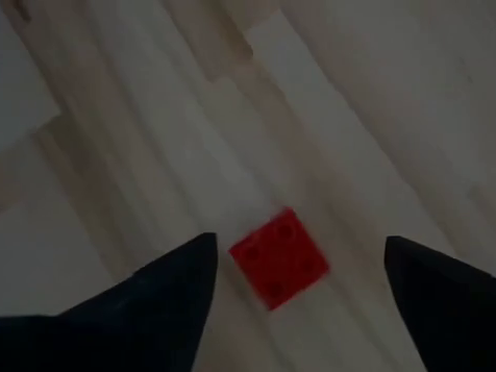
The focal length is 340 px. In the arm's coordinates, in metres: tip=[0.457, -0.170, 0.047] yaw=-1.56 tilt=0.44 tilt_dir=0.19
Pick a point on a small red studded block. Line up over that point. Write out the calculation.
Small red studded block: at (277, 257)
Where the gripper would land: (304, 238)
Gap right in the image ≈ -0.012 m
Gap up in the image ≈ -0.008 m
Image right, in the arm's axes = (cos(yaw), sin(yaw)) = (cos(-1.56), sin(-1.56)) = (0.011, -1.000)
Image up, in the arm's axes = (-sin(yaw), cos(yaw)) = (1.000, 0.011)
Move = gap right * image right + gap up * image up = -0.012 * (0.011, -1.000) + (-0.008) * (1.000, 0.011) = (-0.008, 0.012) m
Target = tip + move = (0.457, -0.170) + (-0.008, 0.012) = (0.449, -0.158) m
Length of the move = sqrt((-0.008)^2 + 0.012^2) = 0.014 m
Lined up already (within 0.02 m)? 0.014 < 0.02, so yes
